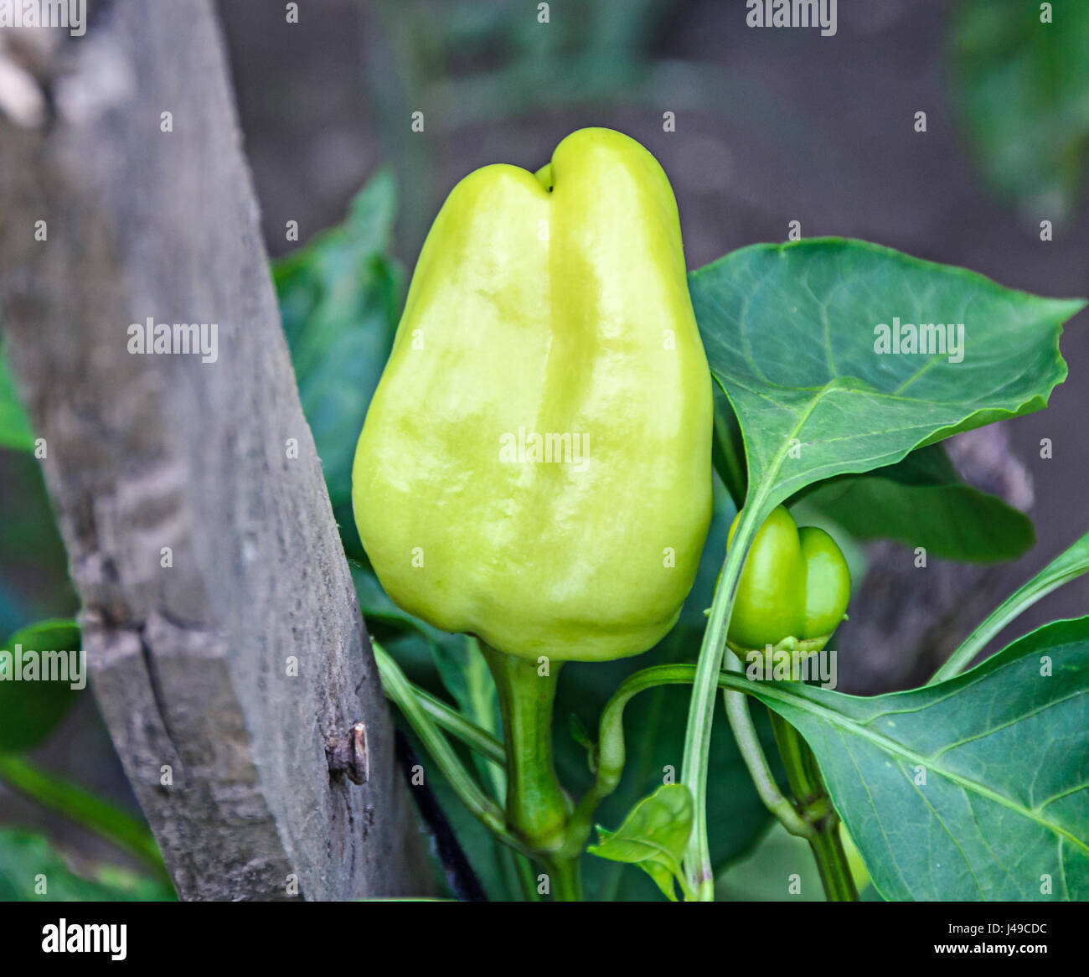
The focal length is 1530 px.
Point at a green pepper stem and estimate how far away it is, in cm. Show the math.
Pixel: (533, 763)
Edge pixels: (513, 654), (559, 899)
Size in pixels = √((559 - 513)² + (899 - 654)²) = 249 px
Physical size ≈ 4.5 cm
Depth = focal length · physical size / size in pixels = 1530 · 4.5 / 249 = 27.7 cm
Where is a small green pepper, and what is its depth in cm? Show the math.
Pixel: (788, 587)
Edge pixels: (774, 647), (804, 526)
Size in pixels = √((804 - 774)² + (647 - 526)²) = 125 px
Physical size ≈ 2.1 cm
Depth = focal length · physical size / size in pixels = 1530 · 2.1 / 125 = 25.7 cm
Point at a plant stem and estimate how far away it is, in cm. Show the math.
Pixel: (707, 698)
Edge pixels: (697, 894), (752, 498)
Size in pixels = √((752 - 697)² + (894 - 498)²) = 400 px
Physical size ≈ 6.5 cm
Depth = focal length · physical size / size in pixels = 1530 · 6.5 / 400 = 24.9 cm
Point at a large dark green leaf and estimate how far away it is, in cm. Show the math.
Pixel: (839, 369)
Edge pixels: (709, 359), (1055, 353)
Size in pixels = √((1055 - 709)² + (359 - 353)²) = 346 px
Physical size ≈ 6.6 cm
Depth = focal length · physical size / size in pixels = 1530 · 6.6 / 346 = 29.2 cm
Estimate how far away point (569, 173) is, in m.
0.25
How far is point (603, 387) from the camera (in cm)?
24.1
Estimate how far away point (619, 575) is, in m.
0.24
